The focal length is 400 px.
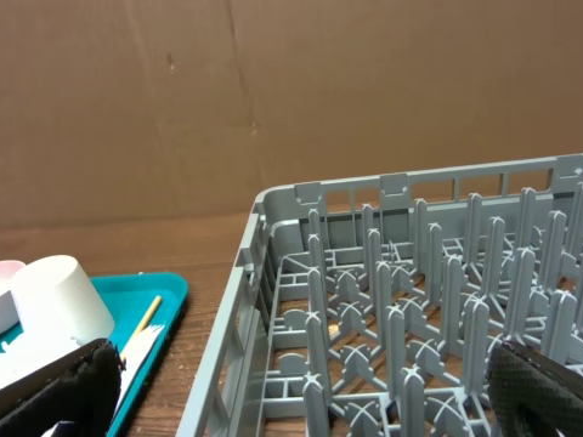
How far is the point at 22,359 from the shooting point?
0.35 m

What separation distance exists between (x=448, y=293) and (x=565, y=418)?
244 millimetres

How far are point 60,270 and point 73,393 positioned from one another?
1.132 feet

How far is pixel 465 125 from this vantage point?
1.820 feet

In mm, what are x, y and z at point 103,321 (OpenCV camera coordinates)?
(-191, 105, 406)

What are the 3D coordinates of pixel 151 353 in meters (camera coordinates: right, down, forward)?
(-0.126, 0.122, 0.357)

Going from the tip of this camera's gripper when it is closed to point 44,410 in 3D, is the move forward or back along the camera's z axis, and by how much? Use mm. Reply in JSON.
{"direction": "back", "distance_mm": 25}

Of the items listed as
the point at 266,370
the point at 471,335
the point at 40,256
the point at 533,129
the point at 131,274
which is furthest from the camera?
the point at 40,256

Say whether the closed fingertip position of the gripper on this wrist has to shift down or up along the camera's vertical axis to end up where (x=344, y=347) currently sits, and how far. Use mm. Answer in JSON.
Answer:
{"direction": "down", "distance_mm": 76}

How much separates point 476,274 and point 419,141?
250mm

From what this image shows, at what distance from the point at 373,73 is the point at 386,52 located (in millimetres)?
31

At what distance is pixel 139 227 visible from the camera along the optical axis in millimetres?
664

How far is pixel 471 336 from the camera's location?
25.3 cm

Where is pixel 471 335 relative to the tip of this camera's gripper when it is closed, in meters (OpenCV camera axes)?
(0.115, 0.042, 0.158)

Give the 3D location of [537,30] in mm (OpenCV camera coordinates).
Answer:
(316, -241, 491)

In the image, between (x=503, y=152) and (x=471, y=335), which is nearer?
(x=471, y=335)

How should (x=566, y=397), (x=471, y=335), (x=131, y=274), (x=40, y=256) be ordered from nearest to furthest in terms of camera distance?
1. (x=566, y=397)
2. (x=471, y=335)
3. (x=131, y=274)
4. (x=40, y=256)

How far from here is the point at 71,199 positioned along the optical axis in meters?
0.69

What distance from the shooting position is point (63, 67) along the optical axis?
23.01 inches

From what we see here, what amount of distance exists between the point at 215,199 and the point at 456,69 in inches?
16.07

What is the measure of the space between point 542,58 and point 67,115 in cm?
69.1

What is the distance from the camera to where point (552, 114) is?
0.54m

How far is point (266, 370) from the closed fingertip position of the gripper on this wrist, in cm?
25.4

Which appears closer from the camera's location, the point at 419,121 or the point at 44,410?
the point at 44,410

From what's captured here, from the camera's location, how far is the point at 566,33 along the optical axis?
488mm

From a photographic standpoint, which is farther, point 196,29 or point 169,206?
point 169,206

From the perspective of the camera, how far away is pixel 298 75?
55.1 cm
